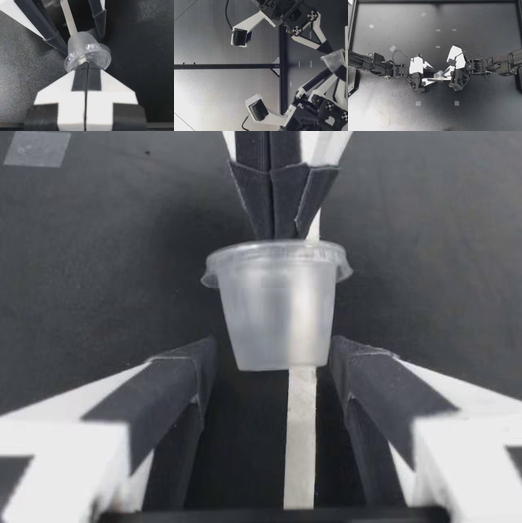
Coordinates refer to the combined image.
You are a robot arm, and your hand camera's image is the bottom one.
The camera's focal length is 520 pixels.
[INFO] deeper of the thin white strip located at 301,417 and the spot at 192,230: The spot at 192,230.
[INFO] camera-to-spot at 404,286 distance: 184 millimeters.
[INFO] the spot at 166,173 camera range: 202 millimeters.
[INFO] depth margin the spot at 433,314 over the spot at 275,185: 45 millimeters.
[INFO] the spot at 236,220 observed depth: 193 millimeters.
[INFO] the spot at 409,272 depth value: 187 millimeters.
